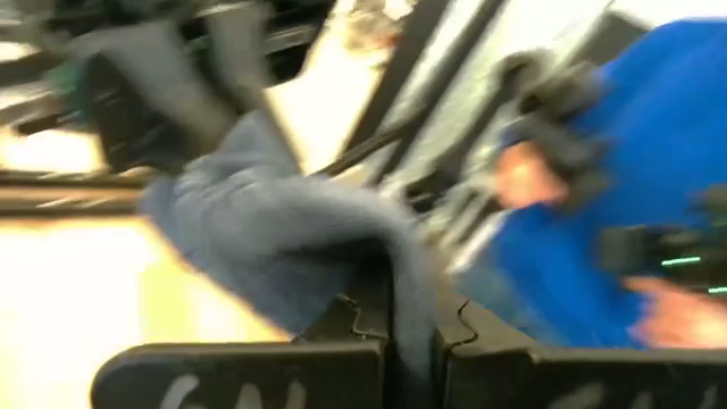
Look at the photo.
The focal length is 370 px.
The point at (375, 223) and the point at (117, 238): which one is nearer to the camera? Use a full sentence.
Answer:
Comparing the point at (375, 223) and the point at (117, 238), the smaller distance from the camera belongs to the point at (375, 223).
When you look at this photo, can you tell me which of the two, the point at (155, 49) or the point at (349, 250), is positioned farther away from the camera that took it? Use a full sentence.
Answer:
Between the point at (155, 49) and the point at (349, 250), the one lying at greater depth is the point at (155, 49).
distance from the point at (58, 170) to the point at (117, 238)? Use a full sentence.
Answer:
The Euclidean distance from the point at (58, 170) to the point at (117, 238) measures 0.124 m.
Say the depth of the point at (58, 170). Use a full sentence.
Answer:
The camera sees the point at (58, 170) at a depth of 0.481 m.
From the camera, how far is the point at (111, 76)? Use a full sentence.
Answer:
The point at (111, 76) appears at a camera distance of 0.121 m.
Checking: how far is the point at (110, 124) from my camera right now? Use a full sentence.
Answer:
The photo places the point at (110, 124) at a depth of 0.133 m.
